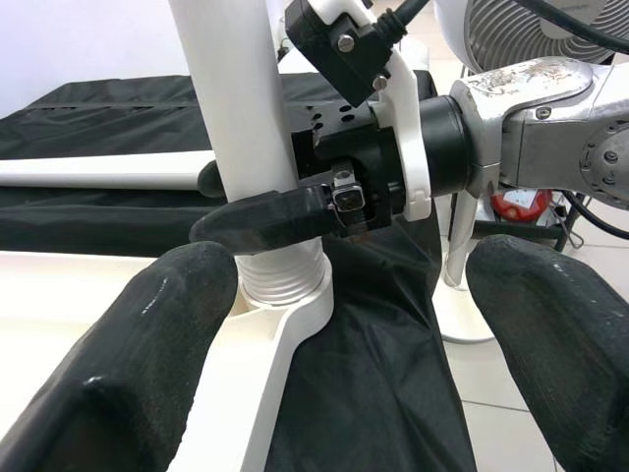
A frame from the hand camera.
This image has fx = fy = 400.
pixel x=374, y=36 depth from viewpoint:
14.4 centimeters
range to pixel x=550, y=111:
16.8 centimeters
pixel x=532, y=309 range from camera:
7.6 centimeters
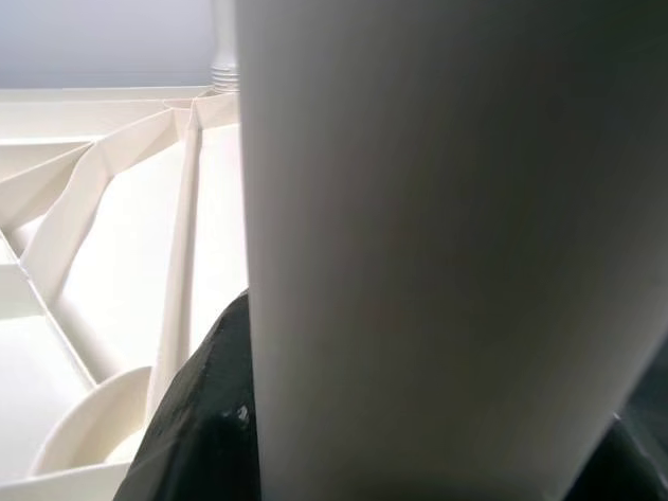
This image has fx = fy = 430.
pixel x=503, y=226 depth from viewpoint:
4.7 centimeters
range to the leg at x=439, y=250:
4.9 centimeters
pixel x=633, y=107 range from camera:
4.1 centimeters
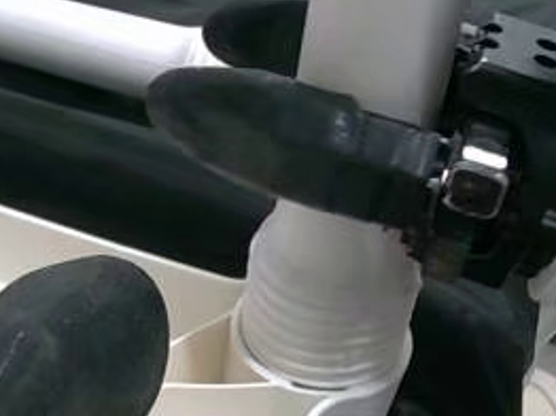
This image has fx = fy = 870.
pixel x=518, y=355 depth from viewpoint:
31.3 centimeters
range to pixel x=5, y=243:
31.1 centimeters
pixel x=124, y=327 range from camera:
9.0 centimeters
